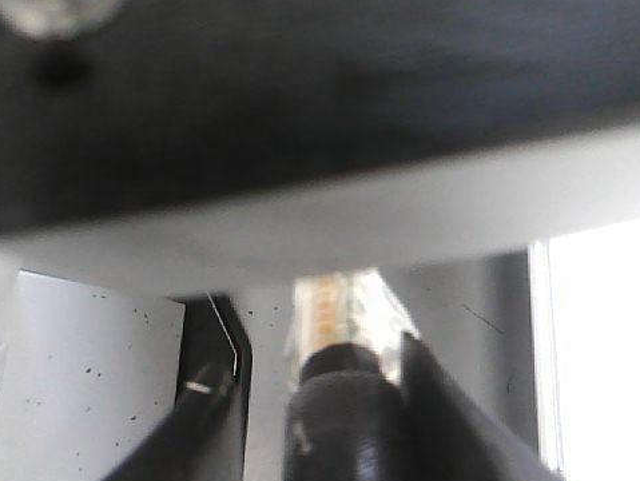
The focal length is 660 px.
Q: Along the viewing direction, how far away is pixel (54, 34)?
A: Looks like 6.4 cm.
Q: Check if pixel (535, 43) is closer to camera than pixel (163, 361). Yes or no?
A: yes
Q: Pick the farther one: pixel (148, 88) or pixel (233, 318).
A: Pixel (233, 318) lies farther out.
